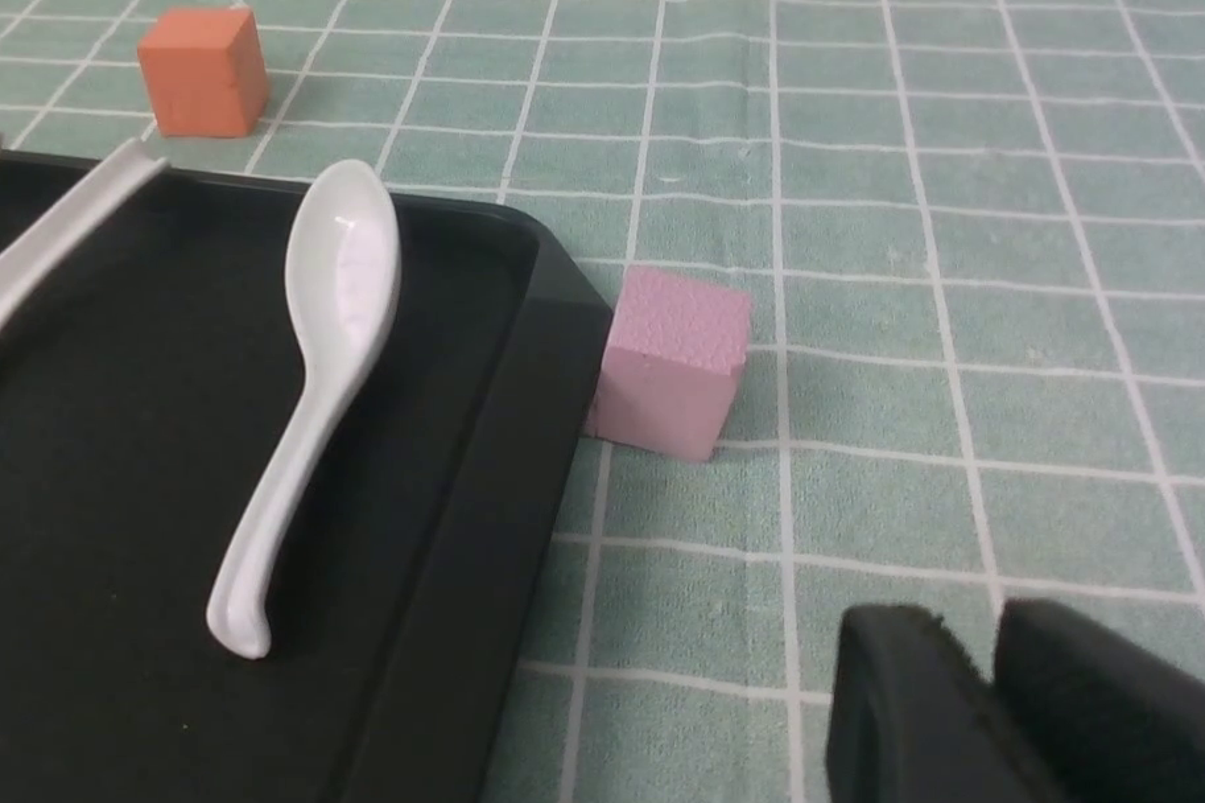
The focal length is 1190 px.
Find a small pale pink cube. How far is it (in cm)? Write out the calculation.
Location: (672, 361)
Endpoints: (650, 450), (695, 281)
Apparent size = √((695 − 650)² + (450 − 281)²) = 175 px
Real size ≈ 4.6 cm
Depth = focal length × real size / apparent size = 1190 × 4.6 / 175 = 31.3 cm
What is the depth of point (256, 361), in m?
0.353
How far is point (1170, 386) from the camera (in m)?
0.325
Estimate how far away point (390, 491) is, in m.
0.312
